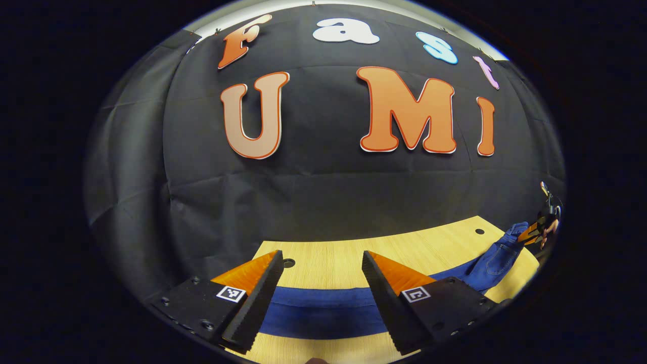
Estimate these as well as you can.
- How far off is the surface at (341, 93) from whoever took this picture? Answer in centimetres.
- The camera is 41.5 centimetres from the surface at (341, 93).
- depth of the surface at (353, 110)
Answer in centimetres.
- Roughly 43.4 centimetres.
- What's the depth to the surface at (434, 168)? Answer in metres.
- Approximately 0.473 metres.
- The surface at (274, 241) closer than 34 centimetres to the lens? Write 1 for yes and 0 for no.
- 0
